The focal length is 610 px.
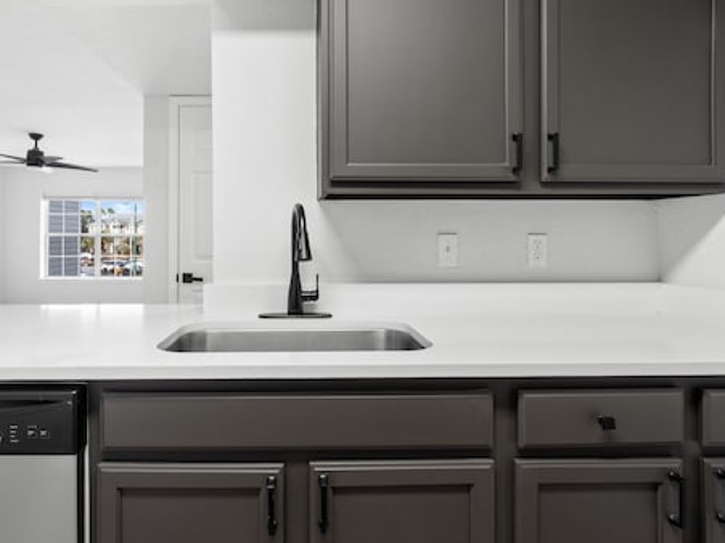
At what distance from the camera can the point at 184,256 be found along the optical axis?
4362mm

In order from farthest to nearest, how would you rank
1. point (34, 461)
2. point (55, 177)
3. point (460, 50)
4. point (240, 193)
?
1. point (55, 177)
2. point (240, 193)
3. point (460, 50)
4. point (34, 461)

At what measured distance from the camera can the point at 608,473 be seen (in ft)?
4.17

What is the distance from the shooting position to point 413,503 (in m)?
1.23

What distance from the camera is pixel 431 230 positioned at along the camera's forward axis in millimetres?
2076

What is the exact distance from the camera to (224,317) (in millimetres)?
1951

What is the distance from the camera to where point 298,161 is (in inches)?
80.3

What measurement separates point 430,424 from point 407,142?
0.82 metres

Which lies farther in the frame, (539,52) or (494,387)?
(539,52)

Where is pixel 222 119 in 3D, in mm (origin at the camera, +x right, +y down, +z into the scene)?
(-474, -514, 2020)

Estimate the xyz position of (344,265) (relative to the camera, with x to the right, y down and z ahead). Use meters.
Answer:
(-0.06, -0.02, 2.05)

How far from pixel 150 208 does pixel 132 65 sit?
1.09m

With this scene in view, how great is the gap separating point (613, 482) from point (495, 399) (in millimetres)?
284

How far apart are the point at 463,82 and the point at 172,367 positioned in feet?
3.66

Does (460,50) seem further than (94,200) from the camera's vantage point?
No

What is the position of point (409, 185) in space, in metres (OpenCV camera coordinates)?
(0.13, -0.24, 1.74)

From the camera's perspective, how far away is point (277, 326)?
184 cm

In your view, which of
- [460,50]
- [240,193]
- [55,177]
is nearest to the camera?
[460,50]

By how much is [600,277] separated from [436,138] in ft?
2.72

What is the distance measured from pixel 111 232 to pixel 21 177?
1667 millimetres

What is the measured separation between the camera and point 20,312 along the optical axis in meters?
1.98

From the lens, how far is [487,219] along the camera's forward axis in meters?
2.10

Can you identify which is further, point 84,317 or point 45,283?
point 45,283
